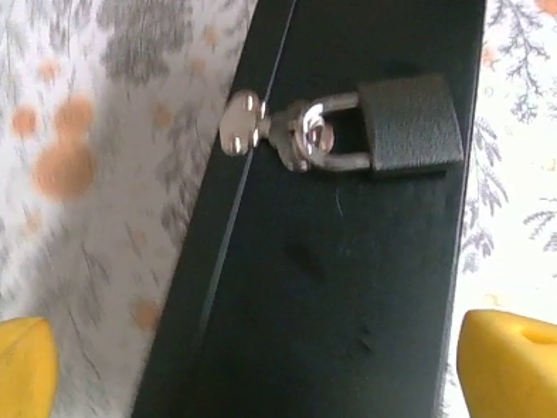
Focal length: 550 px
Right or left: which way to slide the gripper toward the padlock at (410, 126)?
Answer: Confirmed: right.
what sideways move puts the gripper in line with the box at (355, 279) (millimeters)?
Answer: Probably 31 millimeters to the right.
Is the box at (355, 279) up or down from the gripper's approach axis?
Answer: Move the gripper down.
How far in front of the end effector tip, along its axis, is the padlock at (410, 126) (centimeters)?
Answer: 9.0 centimeters ahead.
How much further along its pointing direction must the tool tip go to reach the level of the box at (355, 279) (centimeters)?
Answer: 6.2 centimeters from the fingertips.
